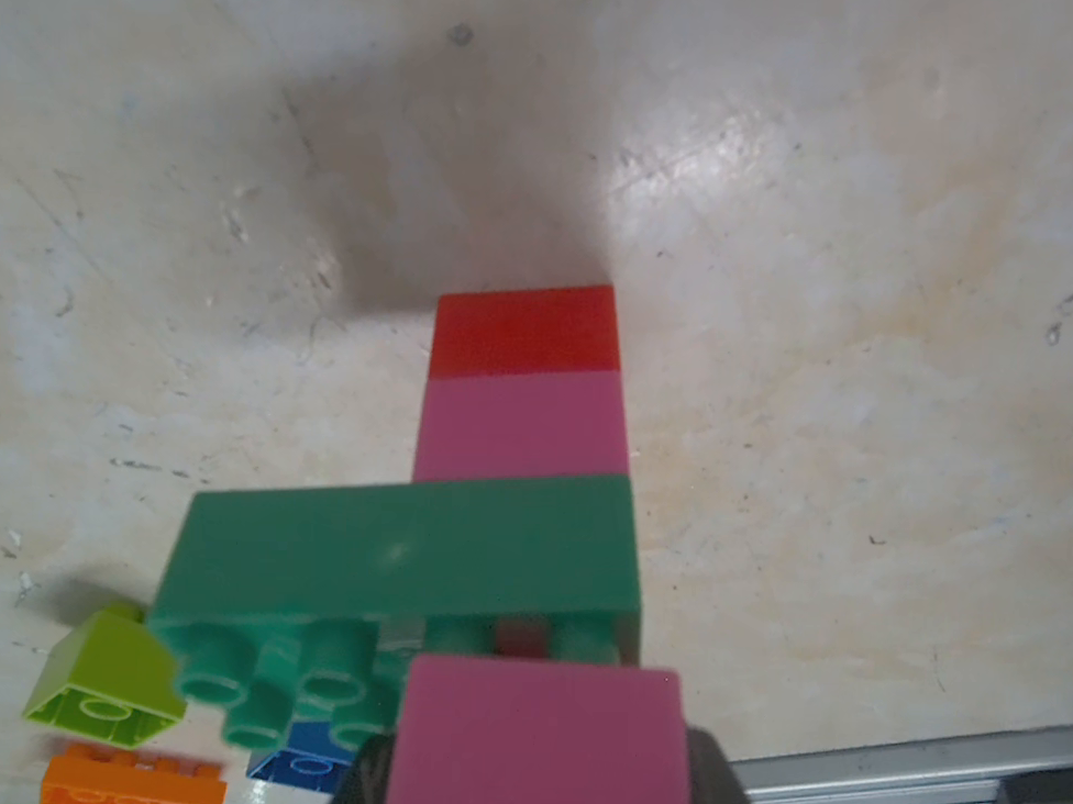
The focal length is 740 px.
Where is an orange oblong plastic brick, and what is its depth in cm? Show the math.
Location: (99, 783)
Edges: (45, 774), (224, 800)
Size in pixels = sqrt((224 - 45)**2 + (800 - 774)**2) = 181 px
Real size ~ 6.3 cm
Distance from the camera = focal length * real size / size in pixels = 740 * 6.3 / 181 = 25.8 cm
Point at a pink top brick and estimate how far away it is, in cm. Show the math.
Location: (539, 773)
Edges: (386, 800), (688, 800)
Size in pixels = 688 - 386 = 302 px
Real size ~ 2.9 cm
Distance from the camera = focal length * real size / size in pixels = 740 * 2.9 / 302 = 7.1 cm
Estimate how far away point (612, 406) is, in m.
0.107
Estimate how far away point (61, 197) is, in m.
0.123
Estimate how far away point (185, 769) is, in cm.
27.8
